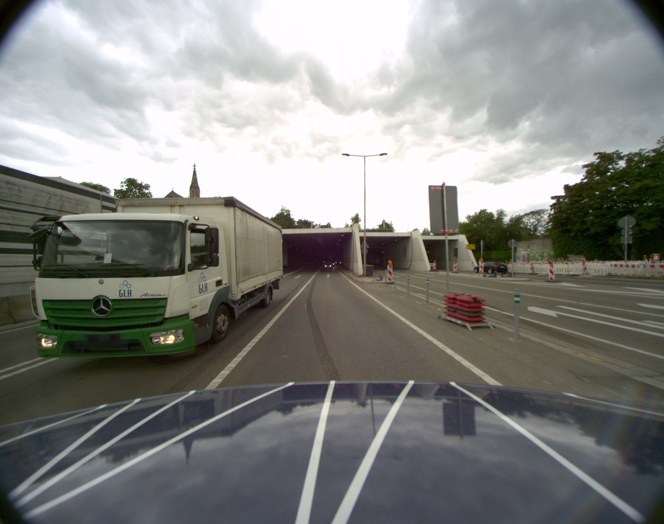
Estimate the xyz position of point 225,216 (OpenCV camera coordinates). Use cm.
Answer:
(-236, -106, 511)

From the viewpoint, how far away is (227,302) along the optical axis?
5098 millimetres

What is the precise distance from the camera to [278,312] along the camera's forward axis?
26.6 feet

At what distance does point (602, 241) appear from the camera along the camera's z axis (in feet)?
78.1

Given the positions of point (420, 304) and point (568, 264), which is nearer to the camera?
point (420, 304)

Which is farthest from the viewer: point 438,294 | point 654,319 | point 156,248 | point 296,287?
point 296,287

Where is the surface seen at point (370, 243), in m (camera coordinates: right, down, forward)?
(8.33, -4.77, 52.01)

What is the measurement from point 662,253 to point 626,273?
8688mm

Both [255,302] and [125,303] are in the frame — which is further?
[255,302]

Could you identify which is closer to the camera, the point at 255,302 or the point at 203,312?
the point at 203,312

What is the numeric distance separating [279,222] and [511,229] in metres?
56.8

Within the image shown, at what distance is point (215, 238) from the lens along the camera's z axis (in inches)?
185

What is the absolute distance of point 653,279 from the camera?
16076 millimetres

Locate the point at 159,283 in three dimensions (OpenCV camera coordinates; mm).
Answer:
(-2590, 285, 3469)

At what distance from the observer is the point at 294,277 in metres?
24.9

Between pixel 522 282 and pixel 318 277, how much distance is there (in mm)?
16434

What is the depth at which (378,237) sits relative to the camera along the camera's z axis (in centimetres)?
3957

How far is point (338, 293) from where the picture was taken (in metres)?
12.2

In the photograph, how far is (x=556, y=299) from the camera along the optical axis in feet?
29.8

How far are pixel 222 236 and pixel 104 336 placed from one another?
2.56 m

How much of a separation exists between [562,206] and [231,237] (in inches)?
1274

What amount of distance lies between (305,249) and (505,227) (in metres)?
48.5

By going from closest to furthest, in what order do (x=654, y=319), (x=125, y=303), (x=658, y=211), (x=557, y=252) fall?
(x=125, y=303) < (x=654, y=319) < (x=658, y=211) < (x=557, y=252)
